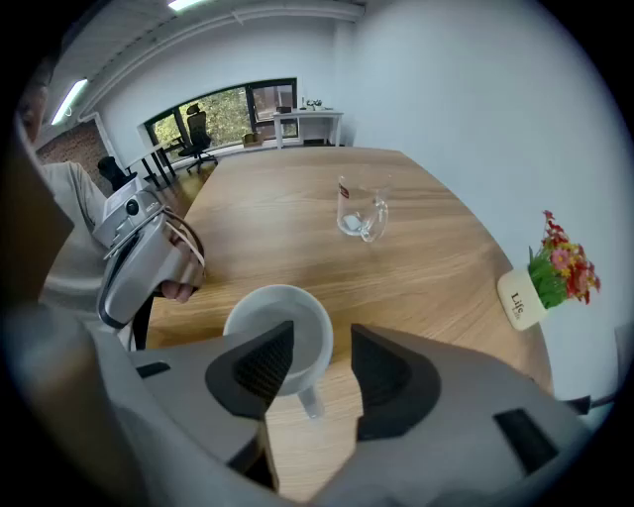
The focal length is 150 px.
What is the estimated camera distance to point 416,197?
336mm

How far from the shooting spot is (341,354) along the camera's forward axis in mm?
150

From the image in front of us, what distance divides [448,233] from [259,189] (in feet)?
1.45

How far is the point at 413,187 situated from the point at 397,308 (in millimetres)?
357

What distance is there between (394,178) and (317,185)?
9.31 inches

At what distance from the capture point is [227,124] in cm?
231.5

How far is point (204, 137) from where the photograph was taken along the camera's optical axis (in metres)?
1.87

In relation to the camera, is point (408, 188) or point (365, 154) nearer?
point (408, 188)

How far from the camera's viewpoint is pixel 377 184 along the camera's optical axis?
35.5 centimetres

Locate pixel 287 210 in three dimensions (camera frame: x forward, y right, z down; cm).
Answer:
(28.2, -6.2, -8.1)

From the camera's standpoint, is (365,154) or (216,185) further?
(365,154)

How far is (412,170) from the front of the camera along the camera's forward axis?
17.31 inches

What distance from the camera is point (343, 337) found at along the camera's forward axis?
16.1 centimetres

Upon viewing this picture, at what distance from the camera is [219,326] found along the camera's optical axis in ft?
0.52

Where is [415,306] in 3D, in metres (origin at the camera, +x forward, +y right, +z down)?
(0.182, 0.134, 0.076)

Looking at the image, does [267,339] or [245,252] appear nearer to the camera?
[267,339]

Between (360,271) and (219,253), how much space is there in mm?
225
